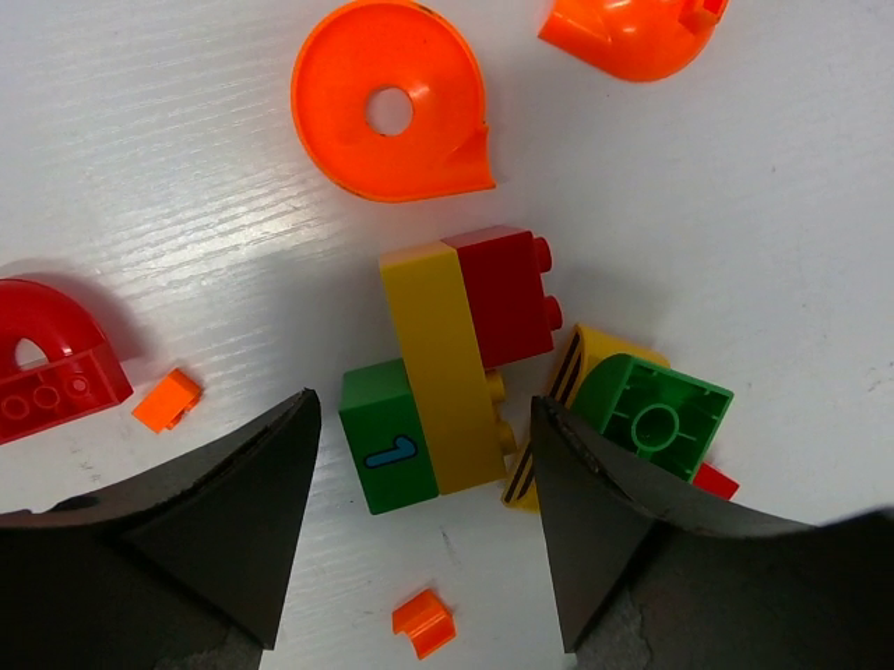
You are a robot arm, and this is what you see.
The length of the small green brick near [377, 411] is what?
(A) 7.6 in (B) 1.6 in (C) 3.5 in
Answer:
(B) 1.6 in
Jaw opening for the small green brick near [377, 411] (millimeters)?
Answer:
19 mm
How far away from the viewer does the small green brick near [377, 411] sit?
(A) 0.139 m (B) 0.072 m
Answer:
(A) 0.139 m
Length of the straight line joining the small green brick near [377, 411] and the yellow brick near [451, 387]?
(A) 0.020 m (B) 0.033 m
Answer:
(A) 0.020 m
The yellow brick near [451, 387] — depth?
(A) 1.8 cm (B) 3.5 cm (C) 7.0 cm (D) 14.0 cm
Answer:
(D) 14.0 cm
